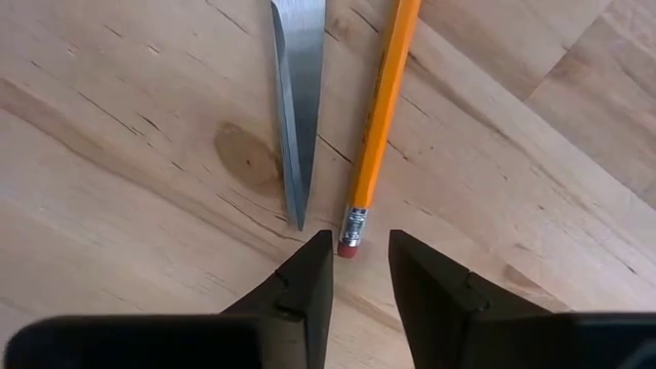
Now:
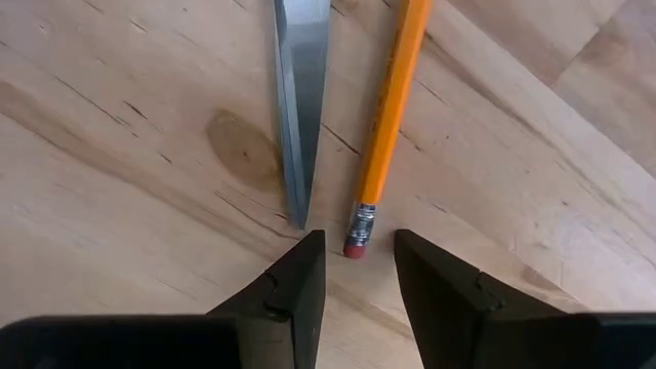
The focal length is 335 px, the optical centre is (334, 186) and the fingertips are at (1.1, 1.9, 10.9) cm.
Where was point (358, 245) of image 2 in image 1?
[351, 245]
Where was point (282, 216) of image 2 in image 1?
[282, 219]
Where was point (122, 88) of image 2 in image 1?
[139, 104]
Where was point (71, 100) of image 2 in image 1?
[94, 115]
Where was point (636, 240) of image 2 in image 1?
[608, 241]
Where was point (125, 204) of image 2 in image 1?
[139, 206]
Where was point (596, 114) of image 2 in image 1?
[566, 126]
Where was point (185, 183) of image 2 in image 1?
[193, 188]
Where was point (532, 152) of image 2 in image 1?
[509, 160]
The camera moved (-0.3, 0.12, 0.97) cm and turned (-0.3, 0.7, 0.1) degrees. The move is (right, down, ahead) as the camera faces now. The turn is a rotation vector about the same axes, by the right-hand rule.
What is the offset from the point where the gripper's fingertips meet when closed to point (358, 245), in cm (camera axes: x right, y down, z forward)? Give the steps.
Match in image 1: (351, 245)
Lens distortion: small
With the camera's turn undone = (351, 245) rotated by (0.3, -0.7, -0.1) degrees = (347, 243)
Parallax in x = 347 - 358 = -11 px
Pixels from centre = 347 - 334 = 13 px
Depth = (focal length * move right - pixels from centre * move ahead) / parallax = (335 * (-0.3) - 13 * 0.97) / (-11) = (-100.5 - 12.61) / (-11) = -113.11 / (-11) = 10.3 cm
Right of the camera = (x - centre x) * depth / focal length = (358 - 334) * 10.3 / 335 = 0.7 cm
Down from the camera = (y - centre y) * depth / focal length = (245 - 186) * 10.3 / 335 = 1.8 cm
Offset = (right, down, depth) - fingertips = (0.7, 1.8, 10.3) - (1.1, 1.9, 10.9) = (-0.4, -0.1, -0.6) cm
Between the fingers? yes
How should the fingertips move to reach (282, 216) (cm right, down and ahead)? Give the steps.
Match in image 1: (282, 219)
Lens distortion: small
With the camera's turn undone = (282, 219) rotated by (0.3, -0.7, -0.1) degrees = (278, 217)
Parallax in x = 278 - 282 = -4 px, too small to triangulate
Depth ≈ 10.2 cm
Right of the camera = (x - centre x) * depth / focal length = (282 - 334) * 10.2 / 335 = -1.6 cm
Down from the camera = (y - centre y) * depth / focal length = (216 - 186) * 10.2 / 335 = 0.9 cm
Offset = (right, down, depth) - fingertips = (-1.6, 0.9, 10.2) - (1.1, 1.9, 10.9) = (-2.7, -1.0, -0.7) cm
Between the fingers? maybe
